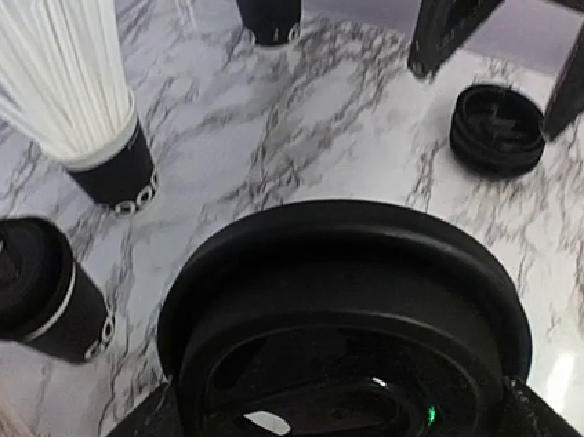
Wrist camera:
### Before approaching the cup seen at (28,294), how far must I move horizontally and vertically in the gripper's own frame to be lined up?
You'd move 18.2 centimetres left and 7.5 centimetres down.

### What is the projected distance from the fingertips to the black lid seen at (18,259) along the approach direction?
12.4 centimetres forward.

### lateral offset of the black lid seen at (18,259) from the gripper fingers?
Roughly 19.1 centimetres left.

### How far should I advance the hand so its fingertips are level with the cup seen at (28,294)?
Around 11.1 centimetres to go.

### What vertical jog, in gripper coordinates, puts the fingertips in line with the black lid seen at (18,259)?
The gripper should go 6.0 centimetres down.

